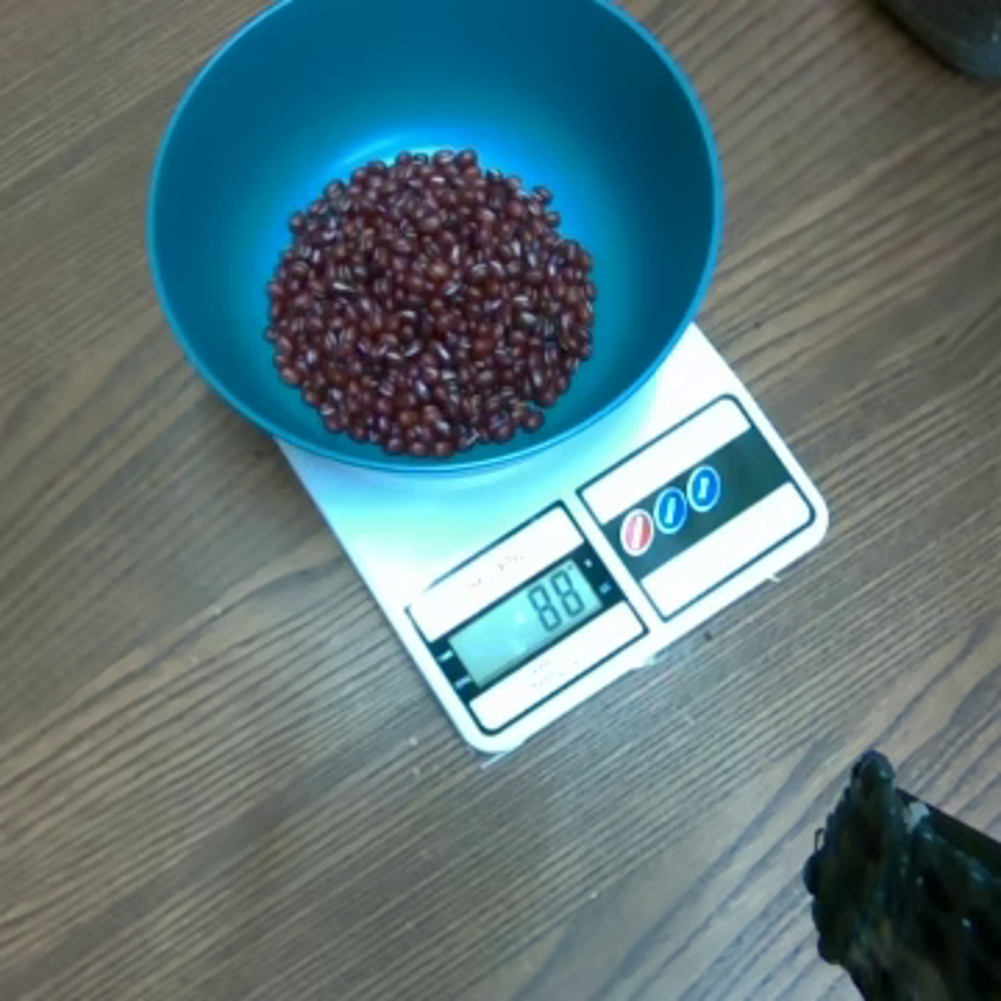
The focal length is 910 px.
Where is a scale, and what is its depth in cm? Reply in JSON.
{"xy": [546, 565], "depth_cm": 31.7}
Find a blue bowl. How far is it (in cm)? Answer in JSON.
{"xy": [538, 82], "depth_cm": 30.4}
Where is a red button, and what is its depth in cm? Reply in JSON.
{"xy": [638, 526], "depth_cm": 31.9}
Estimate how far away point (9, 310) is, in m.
0.38
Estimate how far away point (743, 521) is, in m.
0.32
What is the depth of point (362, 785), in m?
0.32
